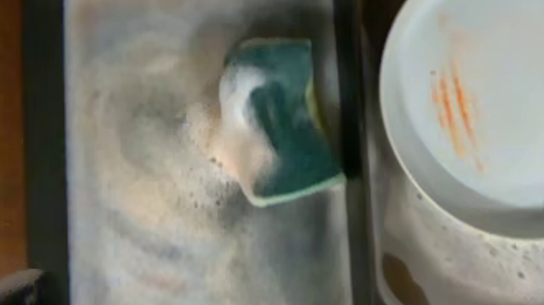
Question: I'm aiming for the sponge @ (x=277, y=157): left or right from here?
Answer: left

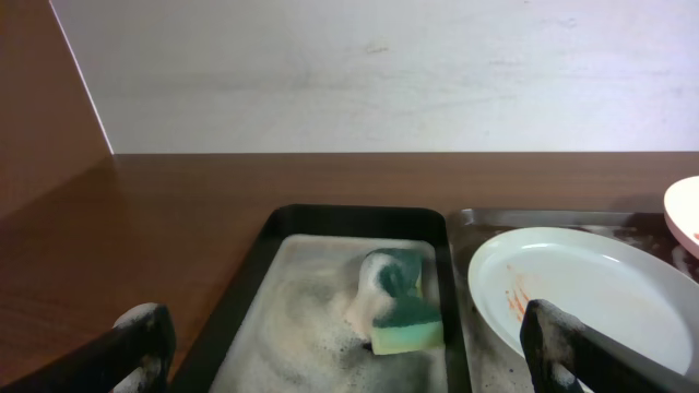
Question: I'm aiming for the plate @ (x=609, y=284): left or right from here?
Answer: right

